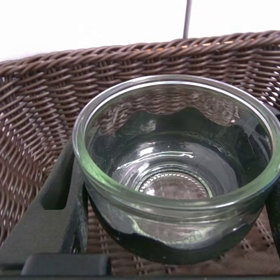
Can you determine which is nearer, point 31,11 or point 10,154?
point 31,11

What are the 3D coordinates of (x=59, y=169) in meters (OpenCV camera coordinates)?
(-0.031, 0.011, 0.098)

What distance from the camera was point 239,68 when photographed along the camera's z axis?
23.0 cm

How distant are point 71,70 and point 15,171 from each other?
0.092 m

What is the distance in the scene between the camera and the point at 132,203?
3.01 inches

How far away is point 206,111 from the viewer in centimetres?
12.5

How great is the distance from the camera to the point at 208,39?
0.696ft

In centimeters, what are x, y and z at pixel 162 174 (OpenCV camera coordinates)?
(1.2, 1.8, 13.5)

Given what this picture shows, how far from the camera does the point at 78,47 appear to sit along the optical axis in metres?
0.205

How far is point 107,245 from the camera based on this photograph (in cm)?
19.9

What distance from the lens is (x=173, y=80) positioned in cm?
12.2

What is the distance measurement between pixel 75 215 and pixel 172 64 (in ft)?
0.543

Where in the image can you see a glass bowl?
[176,155]

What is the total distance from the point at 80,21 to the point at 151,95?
10.6 centimetres

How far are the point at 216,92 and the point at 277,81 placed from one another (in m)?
0.158

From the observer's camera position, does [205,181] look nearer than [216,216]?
No

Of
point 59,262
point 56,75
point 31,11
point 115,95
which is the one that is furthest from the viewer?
point 56,75

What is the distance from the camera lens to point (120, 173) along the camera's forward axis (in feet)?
0.423
